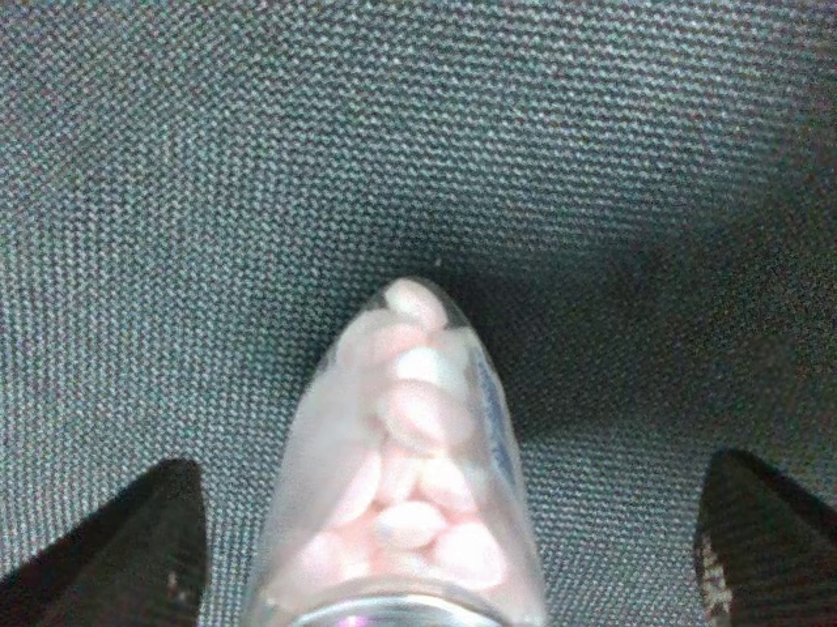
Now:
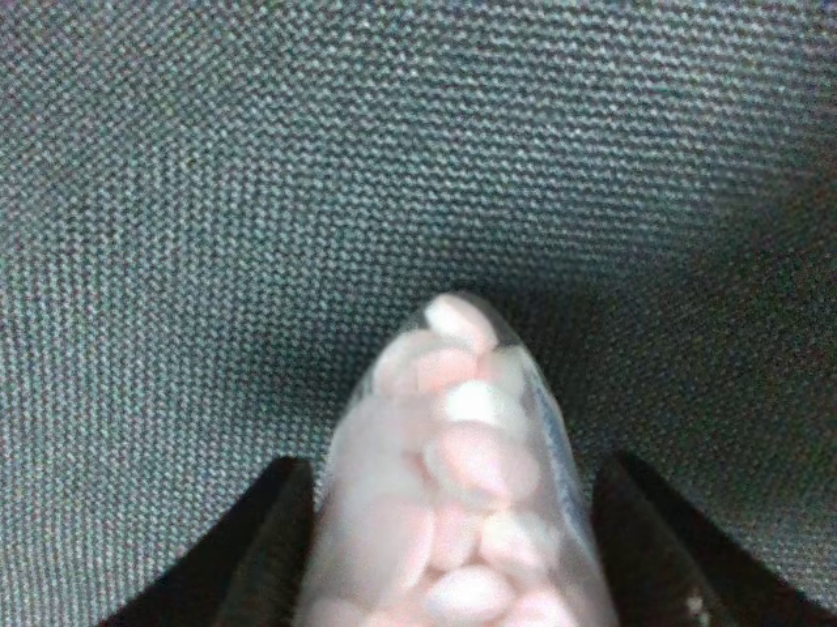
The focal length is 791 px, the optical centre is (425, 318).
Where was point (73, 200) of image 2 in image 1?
[90, 173]
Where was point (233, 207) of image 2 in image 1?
[234, 180]
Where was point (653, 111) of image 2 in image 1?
[606, 98]
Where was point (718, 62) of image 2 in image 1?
[663, 54]
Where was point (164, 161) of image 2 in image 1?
[172, 137]
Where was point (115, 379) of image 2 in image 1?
[123, 339]
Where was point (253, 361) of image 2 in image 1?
[249, 323]
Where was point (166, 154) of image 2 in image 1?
[175, 131]
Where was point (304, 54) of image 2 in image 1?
[299, 42]
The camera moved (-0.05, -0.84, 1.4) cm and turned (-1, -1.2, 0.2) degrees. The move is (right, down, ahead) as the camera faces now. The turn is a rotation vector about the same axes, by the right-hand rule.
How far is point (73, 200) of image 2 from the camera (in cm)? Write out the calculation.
Match in image 1: (90, 173)
Lens distortion: small
Without the rotation = (90, 173) rotated by (1, 1.2, -0.2) degrees = (108, 161)
Parallax in y = 161 - 200 = -39 px
Pixels from centre = 161 - 318 = -157 px
Depth = (focal length * move down - pixels from centre * move ahead) / parallax = (791 * (-0.84) - (-157) * 1.4) / (-39) = (-664.44 - (-219.8)) / (-39) = -444.64 / (-39) = 11.4 cm
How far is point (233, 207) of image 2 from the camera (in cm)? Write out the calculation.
Match in image 1: (234, 180)
Lens distortion: small
Without the rotation = (234, 180) rotated by (1, 1.2, -0.2) degrees = (250, 167)
Parallax in y = 167 - 207 = -40 px
Pixels from centre = 167 - 318 = -151 px
Depth = (focal length * move down - pixels from centre * move ahead) / parallax = (791 * (-0.84) - (-151) * 1.4) / (-40) = (-664.44 - (-211.4)) / (-40) = -453.04 / (-40) = 11.3 cm
